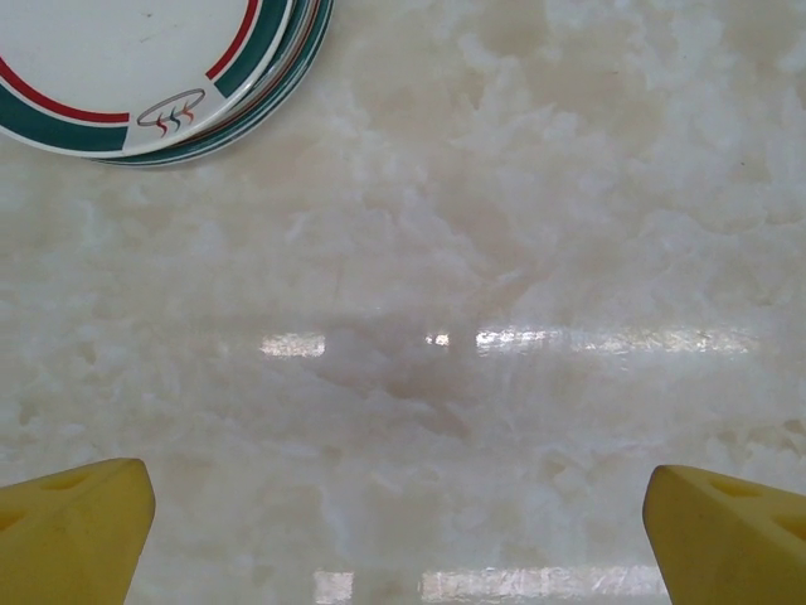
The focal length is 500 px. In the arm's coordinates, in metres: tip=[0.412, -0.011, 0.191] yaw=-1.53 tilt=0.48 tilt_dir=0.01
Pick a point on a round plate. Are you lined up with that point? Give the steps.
Round plate: at (107, 78)
Spot straight below the gripper: (393, 377)
Error right in the picture: about -0.142 m
Error up in the picture: about 0.150 m
Picture right, in the arm's axes = (cos(yaw), sin(yaw)) = (cos(-1.53), sin(-1.53)) = (0.041, -0.999)
Picture up, in the arm's axes = (-sin(yaw), cos(yaw)) = (0.999, 0.041)
Move = error right * picture right + error up * picture up = -0.142 * (0.041, -0.999) + 0.150 * (0.999, 0.041) = (0.144, 0.148) m
New position = tip + move = (0.412, -0.011) + (0.144, 0.148) = (0.556, 0.137) m
Distance to move = sqrt(0.144^2 + 0.148^2) = 0.206 m
Lined up (within 0.02 m)? 0.206 >= 0.02, so no
